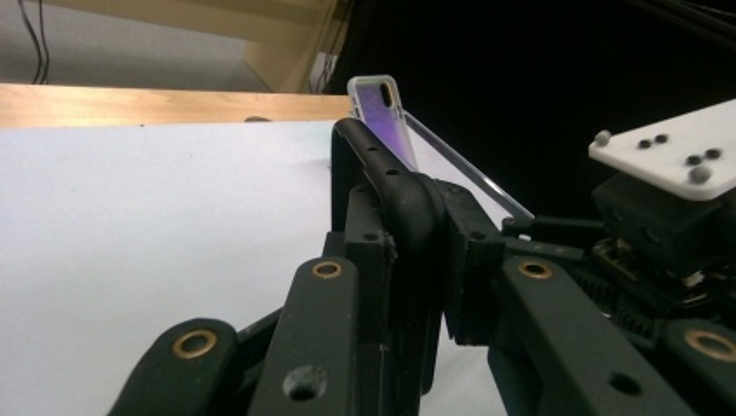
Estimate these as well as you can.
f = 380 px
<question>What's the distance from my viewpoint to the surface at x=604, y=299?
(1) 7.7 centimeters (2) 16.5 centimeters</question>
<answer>2</answer>
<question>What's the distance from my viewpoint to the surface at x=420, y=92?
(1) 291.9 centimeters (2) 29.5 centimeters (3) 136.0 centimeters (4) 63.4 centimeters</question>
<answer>3</answer>
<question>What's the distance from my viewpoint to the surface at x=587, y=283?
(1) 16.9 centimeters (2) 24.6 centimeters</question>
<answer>1</answer>
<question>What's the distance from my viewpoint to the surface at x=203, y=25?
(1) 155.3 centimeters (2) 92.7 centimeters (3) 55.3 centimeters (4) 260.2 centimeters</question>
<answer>1</answer>
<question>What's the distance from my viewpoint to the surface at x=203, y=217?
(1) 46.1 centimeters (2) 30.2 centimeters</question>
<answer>2</answer>
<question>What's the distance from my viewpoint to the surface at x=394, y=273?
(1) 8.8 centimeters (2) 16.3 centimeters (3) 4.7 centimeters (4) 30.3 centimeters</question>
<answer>1</answer>
